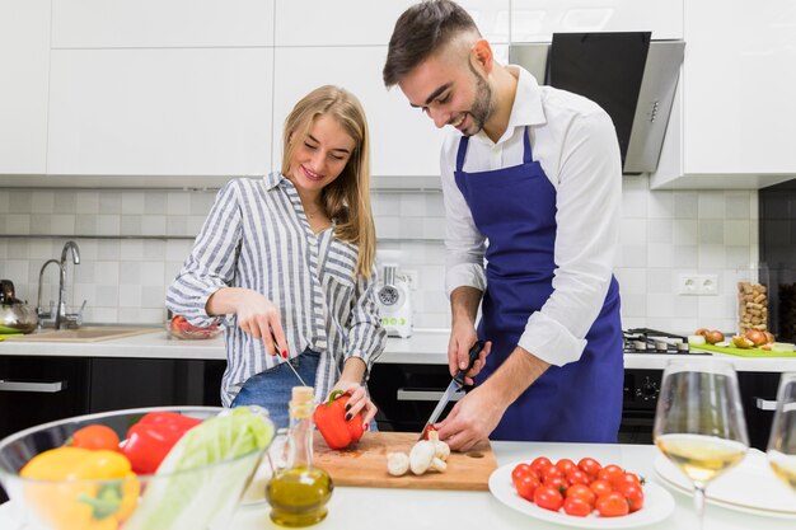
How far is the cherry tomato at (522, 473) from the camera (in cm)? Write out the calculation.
Opposite edges: (511, 475), (534, 469)
Physical size ≈ 3.0 cm
Apparent size = √((534 − 511)² + (475 − 469)²) = 24 px
Focal length ≈ 570 px
Distance from the camera = focal length × physical size / apparent size = 570 × 3.0 / 24 = 71.2 cm
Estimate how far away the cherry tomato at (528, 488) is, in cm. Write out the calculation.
Opposite edges: (513, 481), (537, 490)
Physical size ≈ 3.1 cm
Apparent size = √((537 − 513)² + (490 − 481)²) = 26 px
Distance from the camera = focal length × physical size / apparent size = 570 × 3.1 / 26 = 68.0 cm
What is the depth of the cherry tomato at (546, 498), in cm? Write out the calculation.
Opposite edges: (534, 494), (563, 502)
Physical size ≈ 3.5 cm
Apparent size = √((563 − 534)² + (502 − 494)²) = 30 px
Distance from the camera = focal length × physical size / apparent size = 570 × 3.5 / 30 = 66.5 cm
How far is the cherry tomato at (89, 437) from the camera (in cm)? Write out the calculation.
Opposite edges: (67, 440), (119, 445)
Physical size ≈ 4.8 cm
Apparent size = √((119 − 67)² + (445 − 440)²) = 52 px
Distance from the camera = focal length × physical size / apparent size = 570 × 4.8 / 52 = 52.6 cm
